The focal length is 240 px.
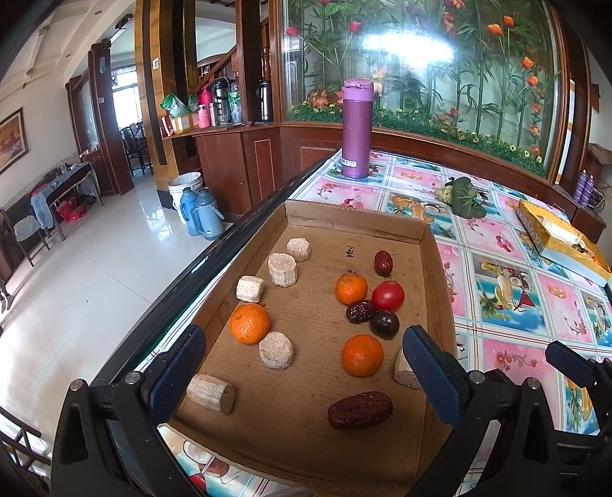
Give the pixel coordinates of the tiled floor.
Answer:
[95,275]

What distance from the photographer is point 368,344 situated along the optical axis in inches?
6.47

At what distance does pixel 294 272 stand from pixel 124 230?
7.880 ft

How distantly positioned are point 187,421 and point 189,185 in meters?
1.772

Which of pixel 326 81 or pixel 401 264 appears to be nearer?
pixel 401 264

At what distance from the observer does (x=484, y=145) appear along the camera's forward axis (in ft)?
3.070

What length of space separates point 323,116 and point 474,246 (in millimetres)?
1248

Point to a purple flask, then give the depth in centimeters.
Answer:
(357,128), 42.0 centimeters

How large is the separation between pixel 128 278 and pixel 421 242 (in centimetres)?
176.5

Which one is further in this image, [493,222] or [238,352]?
[493,222]

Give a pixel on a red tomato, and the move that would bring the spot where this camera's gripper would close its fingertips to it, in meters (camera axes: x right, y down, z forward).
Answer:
(387, 294), offset (0.076, 0.000, 0.074)

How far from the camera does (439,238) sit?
12.32 inches

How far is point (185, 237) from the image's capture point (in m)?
1.652

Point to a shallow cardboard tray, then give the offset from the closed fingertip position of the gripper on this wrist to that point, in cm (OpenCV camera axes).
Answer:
(356, 218), offset (6.9, -8.7, 17.9)

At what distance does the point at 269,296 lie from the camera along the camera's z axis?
0.781 ft

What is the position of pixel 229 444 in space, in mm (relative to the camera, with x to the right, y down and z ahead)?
(-55, 137, 125)

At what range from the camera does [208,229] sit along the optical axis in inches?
61.08

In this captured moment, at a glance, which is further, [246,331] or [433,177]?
[433,177]

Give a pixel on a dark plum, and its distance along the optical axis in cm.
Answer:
(384, 324), 18.7 cm

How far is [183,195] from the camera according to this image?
1487mm

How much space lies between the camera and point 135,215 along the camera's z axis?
204.4cm

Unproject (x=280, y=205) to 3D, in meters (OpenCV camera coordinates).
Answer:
(-0.034, -0.071, 0.319)
